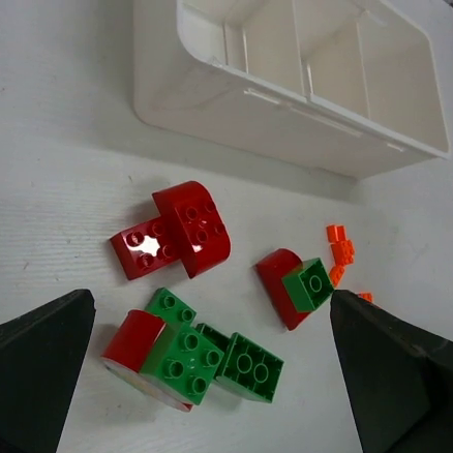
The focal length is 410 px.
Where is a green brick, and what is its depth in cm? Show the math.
Position in the image: (307, 283)
Endpoints: (299, 266), (319, 306)
Apparent size = √((319 - 299)² + (306 - 266)²) = 45 px
True size ≈ 3.6 cm
Depth = focal length · true size / apparent size = 410 · 3.6 / 45 = 32.8 cm
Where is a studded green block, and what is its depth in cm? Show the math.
Position in the image: (164, 305)
Endpoints: (152, 297), (190, 323)
Apparent size = √((190 - 152)² + (323 - 297)²) = 46 px
True size ≈ 3.2 cm
Depth = focal length · true size / apparent size = 410 · 3.2 / 46 = 28.5 cm
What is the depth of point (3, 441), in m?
0.091
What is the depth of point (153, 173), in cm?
29.6
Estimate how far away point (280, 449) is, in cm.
31.7
